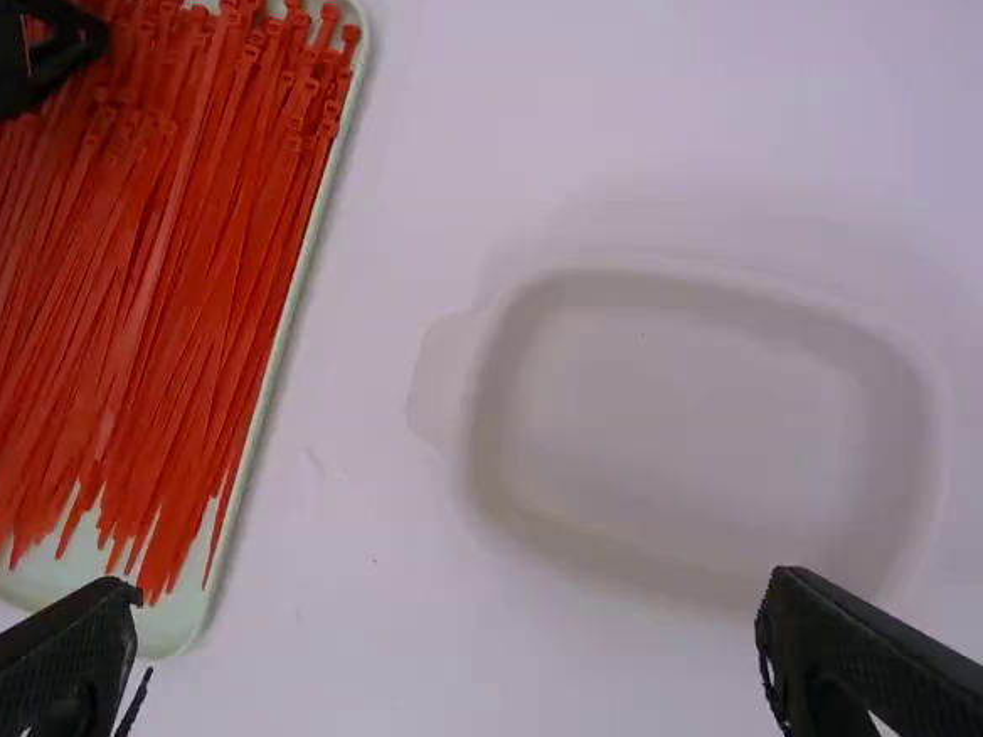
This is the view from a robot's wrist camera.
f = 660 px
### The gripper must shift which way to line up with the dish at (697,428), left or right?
Right.

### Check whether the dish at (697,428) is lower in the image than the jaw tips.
No.

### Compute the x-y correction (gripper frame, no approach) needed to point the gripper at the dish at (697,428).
11.6cm right, 8.8cm down.

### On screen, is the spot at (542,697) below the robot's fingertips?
Yes.

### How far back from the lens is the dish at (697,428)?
Around 31.0cm.

